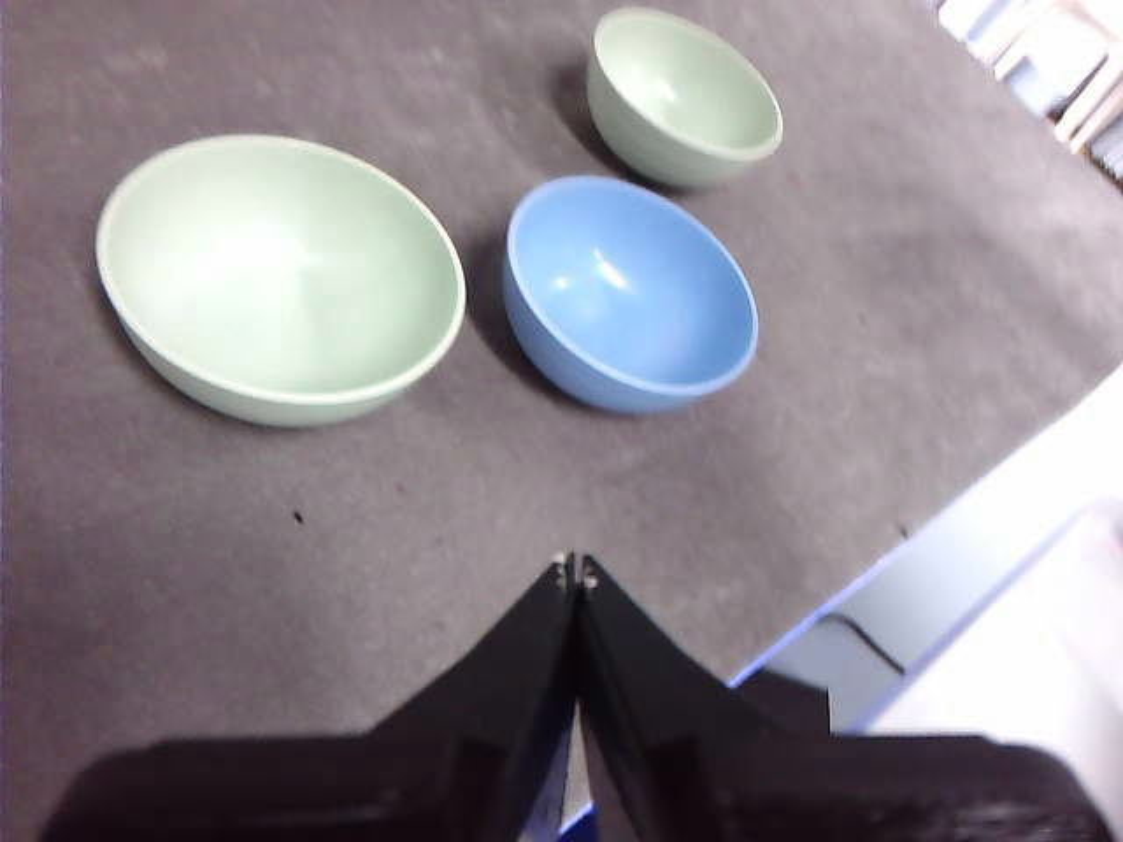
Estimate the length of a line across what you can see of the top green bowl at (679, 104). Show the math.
Actual span: about 12.6 cm
Edges: (590, 60), (772, 151)
Apparent span = sqrt((772 - 590)^2 + (151 - 60)^2) = 203 px
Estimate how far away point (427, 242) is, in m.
0.37
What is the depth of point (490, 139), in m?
0.50
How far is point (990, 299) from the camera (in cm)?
62.8
